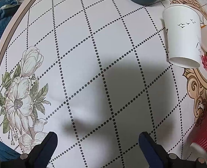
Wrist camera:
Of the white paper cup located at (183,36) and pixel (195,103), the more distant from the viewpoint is pixel (195,103).
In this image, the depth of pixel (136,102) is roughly 15.7 centimeters.
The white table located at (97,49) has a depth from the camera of 16.5 centimeters.
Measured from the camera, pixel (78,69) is 16.0 centimeters away.
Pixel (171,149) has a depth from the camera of 14.7 centimeters.
